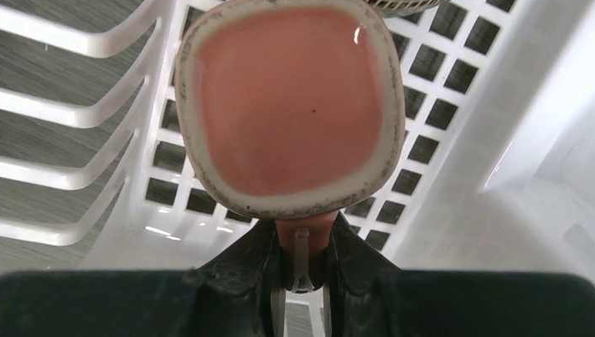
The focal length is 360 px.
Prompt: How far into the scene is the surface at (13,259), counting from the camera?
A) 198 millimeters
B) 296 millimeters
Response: A) 198 millimeters

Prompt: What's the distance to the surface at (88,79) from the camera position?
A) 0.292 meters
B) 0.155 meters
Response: B) 0.155 meters

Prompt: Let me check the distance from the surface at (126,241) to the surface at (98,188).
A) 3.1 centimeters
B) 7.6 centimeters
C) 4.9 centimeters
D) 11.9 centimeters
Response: A) 3.1 centimeters

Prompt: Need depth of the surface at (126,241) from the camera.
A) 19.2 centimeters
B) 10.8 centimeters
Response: A) 19.2 centimeters

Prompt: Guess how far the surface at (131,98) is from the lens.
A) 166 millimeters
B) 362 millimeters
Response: A) 166 millimeters

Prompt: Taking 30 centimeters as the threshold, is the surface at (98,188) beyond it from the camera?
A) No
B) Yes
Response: A) No

